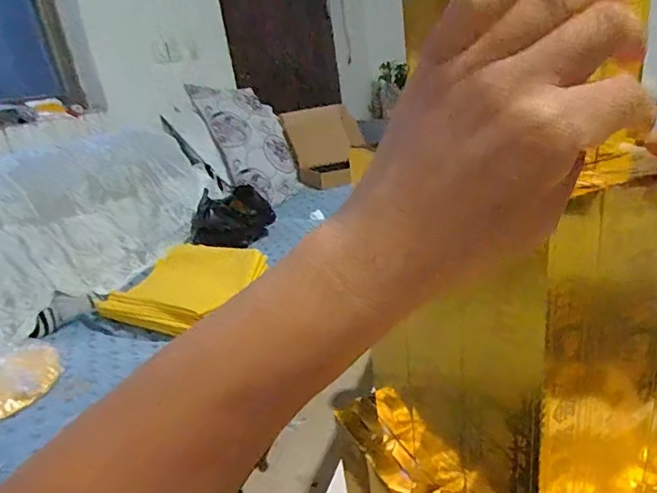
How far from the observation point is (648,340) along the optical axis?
0.871ft

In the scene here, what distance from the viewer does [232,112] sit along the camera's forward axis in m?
2.428

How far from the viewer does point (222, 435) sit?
20.0 centimetres

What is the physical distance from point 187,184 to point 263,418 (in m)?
2.013

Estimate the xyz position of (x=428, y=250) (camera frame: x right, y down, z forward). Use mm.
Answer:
(38, 2, 180)

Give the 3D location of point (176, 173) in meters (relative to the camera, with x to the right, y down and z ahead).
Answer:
(-0.608, -0.302, 2.122)

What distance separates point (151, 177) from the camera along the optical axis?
202.8cm

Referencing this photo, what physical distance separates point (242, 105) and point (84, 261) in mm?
1189

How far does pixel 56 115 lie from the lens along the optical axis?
2.011 meters

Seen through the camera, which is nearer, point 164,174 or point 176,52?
point 164,174

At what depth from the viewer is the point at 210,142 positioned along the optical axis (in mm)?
2359

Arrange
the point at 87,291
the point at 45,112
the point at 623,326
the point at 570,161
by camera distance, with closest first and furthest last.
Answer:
1. the point at 570,161
2. the point at 623,326
3. the point at 87,291
4. the point at 45,112

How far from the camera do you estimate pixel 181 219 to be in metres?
2.043

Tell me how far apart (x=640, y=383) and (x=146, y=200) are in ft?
6.224

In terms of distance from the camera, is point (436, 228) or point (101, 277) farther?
point (101, 277)

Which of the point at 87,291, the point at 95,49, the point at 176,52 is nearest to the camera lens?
the point at 87,291

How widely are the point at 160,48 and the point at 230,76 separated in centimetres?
41.9

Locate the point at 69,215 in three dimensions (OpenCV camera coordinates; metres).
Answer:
(-0.821, -0.101, 1.719)

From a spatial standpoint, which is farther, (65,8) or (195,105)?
(195,105)

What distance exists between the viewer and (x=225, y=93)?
8.434 feet

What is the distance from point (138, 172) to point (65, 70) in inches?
23.57

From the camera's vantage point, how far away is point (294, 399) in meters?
0.209
